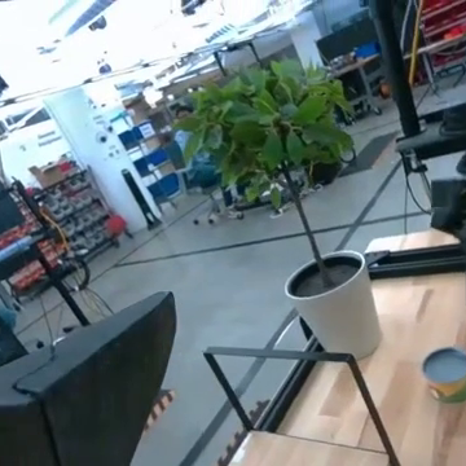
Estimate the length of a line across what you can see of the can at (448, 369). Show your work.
Real size ≈ 6.8 cm
Endpoints: (441, 349), (460, 402)
Size in the image = √((460 - 441)² + (402 - 349)²) = 56 px
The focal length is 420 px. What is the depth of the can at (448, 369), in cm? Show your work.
Depth = focal length × real size / size in the image = 420 × 6.8 / 56 = 51.0 cm
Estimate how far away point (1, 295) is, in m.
3.90
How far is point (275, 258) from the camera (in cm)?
386.3
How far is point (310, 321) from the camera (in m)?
0.65
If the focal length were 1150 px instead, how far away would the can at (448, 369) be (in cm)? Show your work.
Depth = focal length × real size / size in the image = 1150 × 6.8 / 56 = 139.6 cm
